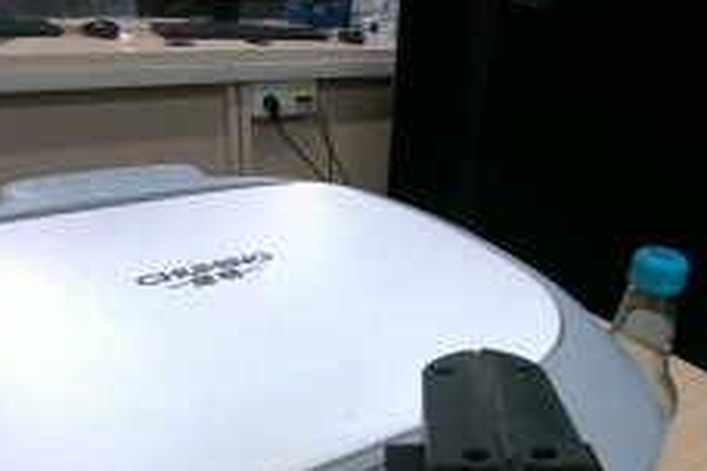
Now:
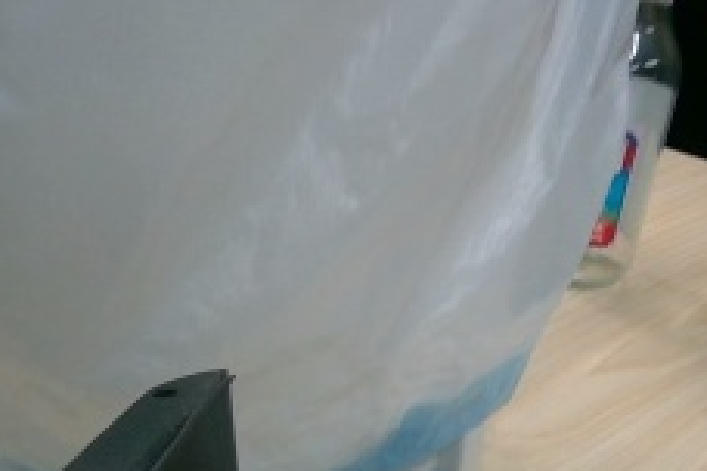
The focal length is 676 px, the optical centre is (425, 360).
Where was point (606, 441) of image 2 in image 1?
out of view
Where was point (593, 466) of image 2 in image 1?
out of view
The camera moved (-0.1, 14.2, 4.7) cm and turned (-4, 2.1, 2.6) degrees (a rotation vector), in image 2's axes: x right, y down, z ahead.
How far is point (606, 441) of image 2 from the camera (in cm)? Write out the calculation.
Same point in image 1: out of view, so can't triangulate
Depth by eye ≈ 29.5 cm
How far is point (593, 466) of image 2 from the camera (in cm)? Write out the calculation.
Same point in image 1: out of view, so can't triangulate
Depth by eye ≈ 28.1 cm
